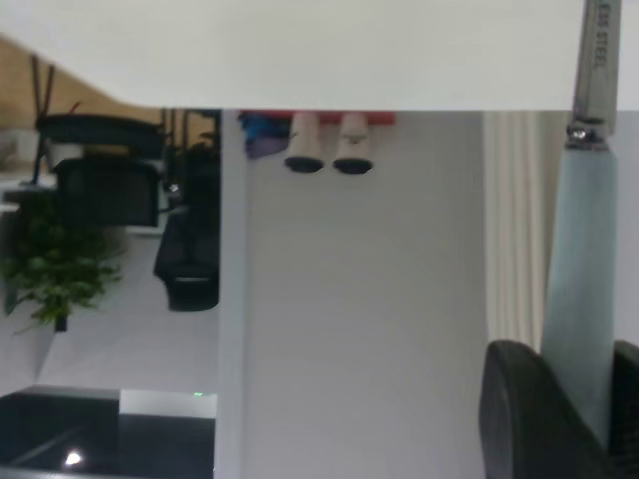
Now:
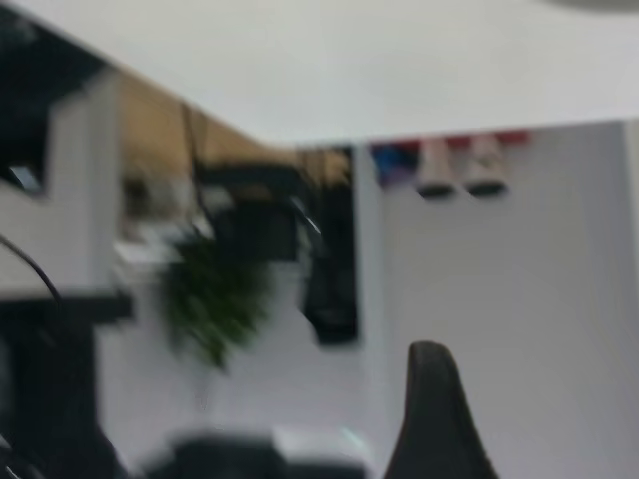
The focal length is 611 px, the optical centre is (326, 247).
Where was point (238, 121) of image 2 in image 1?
[93, 75]
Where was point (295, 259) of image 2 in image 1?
[155, 225]
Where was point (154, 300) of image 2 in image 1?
out of view
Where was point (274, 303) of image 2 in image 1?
[127, 267]
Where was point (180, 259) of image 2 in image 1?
[23, 219]
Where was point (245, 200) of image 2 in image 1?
[96, 153]
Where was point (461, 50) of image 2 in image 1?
[347, 28]
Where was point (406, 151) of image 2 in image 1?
[277, 122]
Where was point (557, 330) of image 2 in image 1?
[409, 306]
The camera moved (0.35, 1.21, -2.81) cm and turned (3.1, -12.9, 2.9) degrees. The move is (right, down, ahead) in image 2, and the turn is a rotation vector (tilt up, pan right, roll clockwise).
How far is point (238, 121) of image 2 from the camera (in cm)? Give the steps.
Match in image 1: (93, 75)
Lens distortion: small
Corrected for the turn = (93, 75) rotated by (-3.1, 12.9, -2.9) degrees = (235, 127)
Shift in y = 127 - 121 = 6 px, too small to triangulate
Estimated depth ≈ 55.5 cm
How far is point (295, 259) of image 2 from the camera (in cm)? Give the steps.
Match in image 1: (155, 225)
Lens distortion: small
Corrected for the turn = (155, 225) rotated by (-3.1, 12.9, -2.9) degrees = (297, 263)
Shift in y = 263 - 259 = 4 px, too small to triangulate
Estimated depth ≈ 302.4 cm
